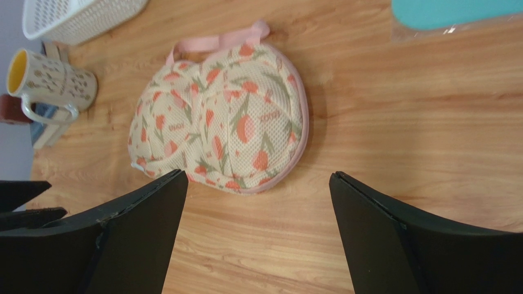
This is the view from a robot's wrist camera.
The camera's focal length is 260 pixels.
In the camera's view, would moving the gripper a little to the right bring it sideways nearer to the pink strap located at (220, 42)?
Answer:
no
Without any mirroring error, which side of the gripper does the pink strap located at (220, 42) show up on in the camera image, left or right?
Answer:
left
